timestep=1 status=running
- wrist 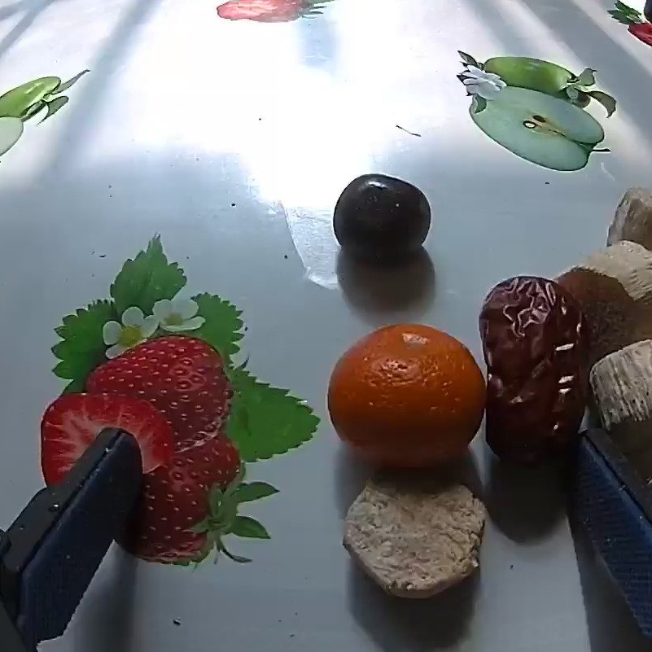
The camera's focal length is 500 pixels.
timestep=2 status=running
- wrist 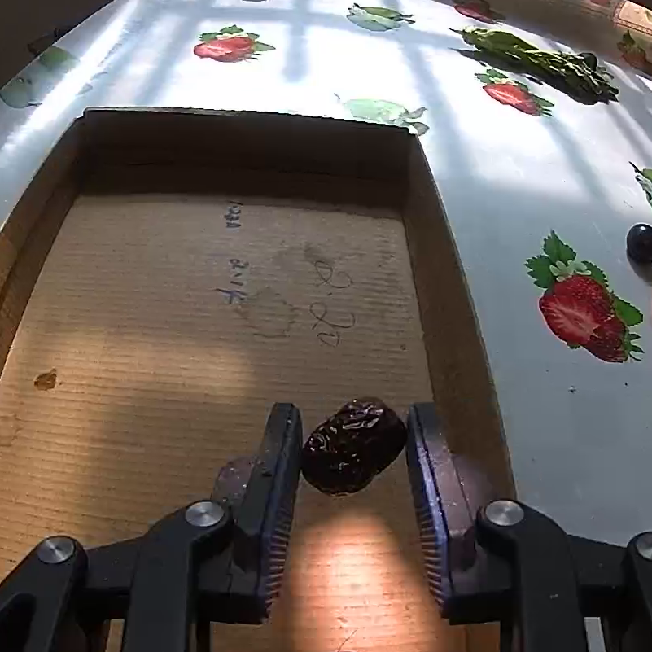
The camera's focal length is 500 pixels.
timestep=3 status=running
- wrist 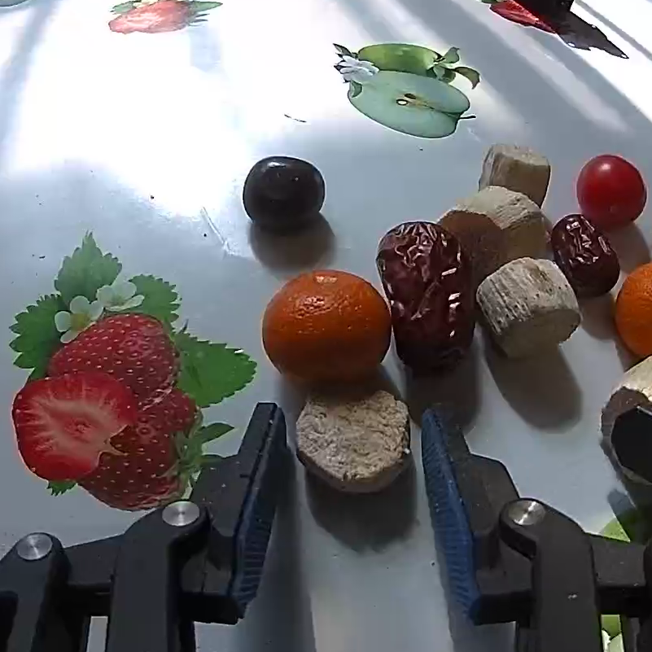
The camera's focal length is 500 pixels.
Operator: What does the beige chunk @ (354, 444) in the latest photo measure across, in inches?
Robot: The beige chunk @ (354, 444) in the latest photo: about 1.1 inches.
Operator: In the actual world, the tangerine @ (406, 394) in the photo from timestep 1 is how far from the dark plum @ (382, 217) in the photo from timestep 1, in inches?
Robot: 2.2 inches
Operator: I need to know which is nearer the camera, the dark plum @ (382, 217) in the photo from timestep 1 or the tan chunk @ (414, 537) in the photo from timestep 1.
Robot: The tan chunk is the nearer one.
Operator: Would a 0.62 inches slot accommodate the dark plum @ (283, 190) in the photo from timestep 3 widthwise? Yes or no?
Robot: No
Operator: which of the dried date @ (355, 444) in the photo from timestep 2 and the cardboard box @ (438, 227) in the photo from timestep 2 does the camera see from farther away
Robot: Farther: the cardboard box
